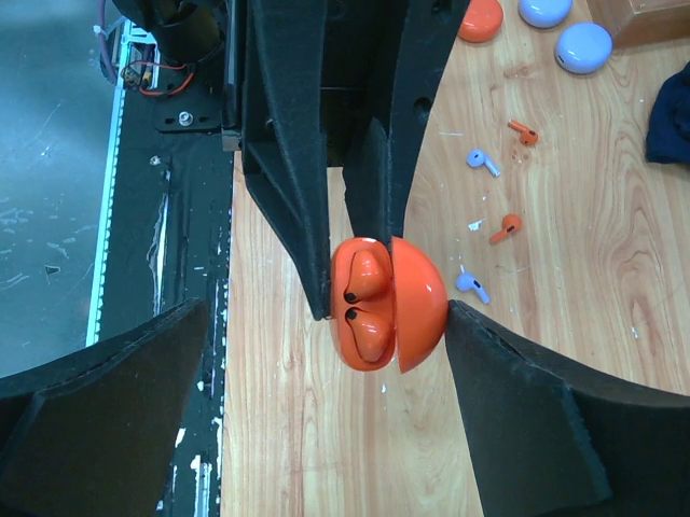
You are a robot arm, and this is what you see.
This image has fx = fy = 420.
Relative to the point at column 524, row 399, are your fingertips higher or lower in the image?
Higher

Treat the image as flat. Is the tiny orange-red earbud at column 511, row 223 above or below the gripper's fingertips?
Above

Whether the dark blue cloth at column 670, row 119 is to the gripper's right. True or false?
True

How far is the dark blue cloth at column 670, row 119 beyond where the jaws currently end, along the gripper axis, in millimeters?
257 mm

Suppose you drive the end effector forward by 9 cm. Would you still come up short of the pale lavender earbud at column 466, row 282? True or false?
True

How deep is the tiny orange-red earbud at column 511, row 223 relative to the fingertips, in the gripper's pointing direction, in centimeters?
18.0 cm

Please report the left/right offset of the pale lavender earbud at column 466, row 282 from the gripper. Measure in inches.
Right by 4.5 in

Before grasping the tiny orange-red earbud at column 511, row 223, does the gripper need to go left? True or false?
False

